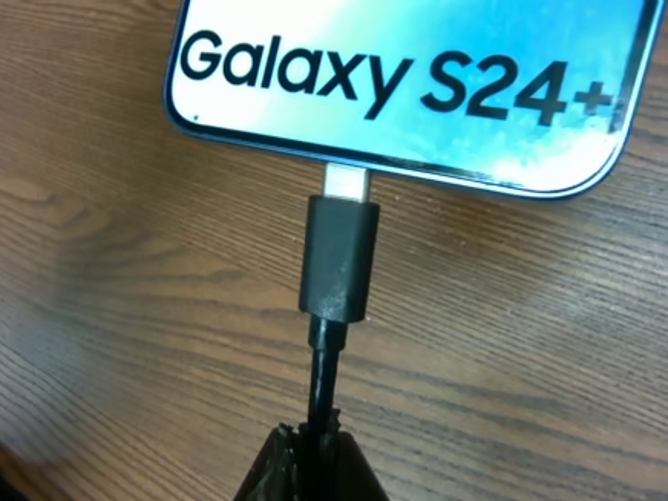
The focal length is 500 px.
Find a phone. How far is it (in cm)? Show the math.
Location: (471, 94)
Edge pixels: (164, 99), (638, 99)
Apparent size = 638 − 164 = 474 px
Physical size ≈ 8.2 cm
Distance from the camera = focal length × physical size / apparent size = 500 × 8.2 / 474 = 8.6 cm
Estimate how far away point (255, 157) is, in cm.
30.0
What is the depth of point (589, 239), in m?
0.222
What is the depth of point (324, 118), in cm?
8.7
